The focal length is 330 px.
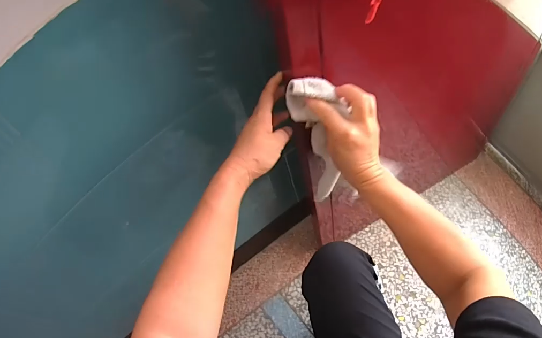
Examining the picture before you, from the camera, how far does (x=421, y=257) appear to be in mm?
346

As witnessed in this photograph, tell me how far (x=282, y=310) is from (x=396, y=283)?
347 millimetres

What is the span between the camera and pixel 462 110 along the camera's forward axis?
963 mm

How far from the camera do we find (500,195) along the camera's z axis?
2.994 ft

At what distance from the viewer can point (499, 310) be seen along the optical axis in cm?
22.0

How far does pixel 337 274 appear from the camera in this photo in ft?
1.65

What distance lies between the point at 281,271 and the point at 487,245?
0.66m

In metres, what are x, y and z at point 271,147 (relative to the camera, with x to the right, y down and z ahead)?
(0.000, -0.025, 0.391)

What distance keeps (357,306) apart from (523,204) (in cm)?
82.9

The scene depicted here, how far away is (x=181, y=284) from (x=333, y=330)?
1.023 feet

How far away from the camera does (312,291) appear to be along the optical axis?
533 mm

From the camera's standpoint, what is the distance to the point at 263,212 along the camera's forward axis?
104.6cm

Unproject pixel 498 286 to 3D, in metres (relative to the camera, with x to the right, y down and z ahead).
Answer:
(0.237, 0.119, 0.268)

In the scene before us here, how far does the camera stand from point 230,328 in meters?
0.90

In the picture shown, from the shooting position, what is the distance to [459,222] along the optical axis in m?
0.91

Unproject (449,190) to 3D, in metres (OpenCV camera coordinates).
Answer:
(0.585, 0.058, 0.971)
